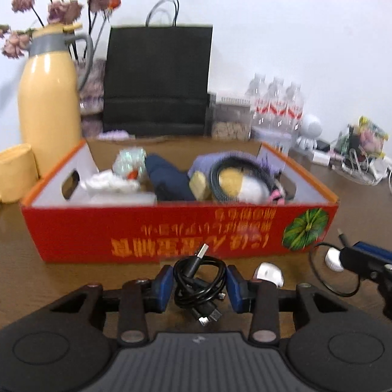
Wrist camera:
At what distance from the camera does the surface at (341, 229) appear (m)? 0.296 meters, roughly.
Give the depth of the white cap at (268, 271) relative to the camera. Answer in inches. Close to 7.9 inches.
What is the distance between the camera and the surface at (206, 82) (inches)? Close to 19.4 inches.
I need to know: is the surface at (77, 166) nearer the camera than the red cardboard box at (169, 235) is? no
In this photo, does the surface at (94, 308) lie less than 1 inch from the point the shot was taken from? no
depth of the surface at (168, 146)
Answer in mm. The depth is 384 millimeters.
